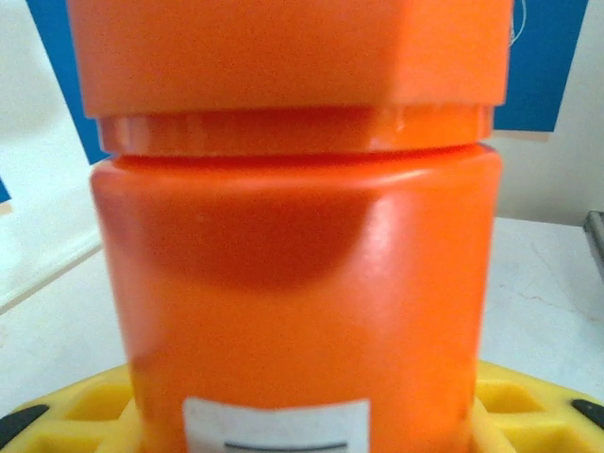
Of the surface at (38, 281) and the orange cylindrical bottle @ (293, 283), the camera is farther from the surface at (38, 281).
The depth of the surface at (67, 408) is 6.3 centimeters.
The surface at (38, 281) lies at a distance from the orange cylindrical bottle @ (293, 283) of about 62.9 centimeters.
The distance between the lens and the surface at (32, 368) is 39.9 centimeters.
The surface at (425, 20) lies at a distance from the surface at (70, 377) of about 46.5 centimeters.
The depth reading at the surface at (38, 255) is 53.3 centimeters.
